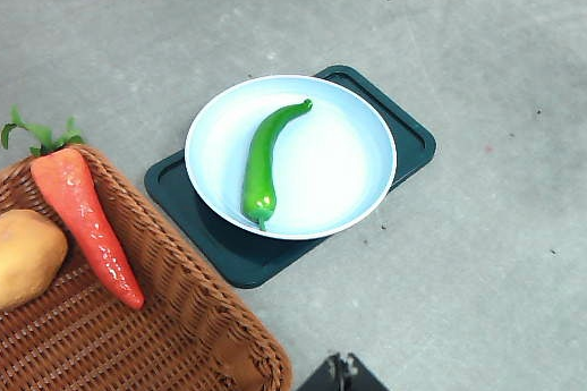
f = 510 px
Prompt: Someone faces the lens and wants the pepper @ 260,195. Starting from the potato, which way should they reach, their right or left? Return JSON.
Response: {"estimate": "left"}

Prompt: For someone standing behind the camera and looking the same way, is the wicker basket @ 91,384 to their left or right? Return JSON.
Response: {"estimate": "left"}

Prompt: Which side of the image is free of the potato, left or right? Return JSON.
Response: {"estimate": "right"}

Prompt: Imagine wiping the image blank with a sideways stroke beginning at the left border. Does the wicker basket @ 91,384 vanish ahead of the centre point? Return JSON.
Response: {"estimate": "yes"}

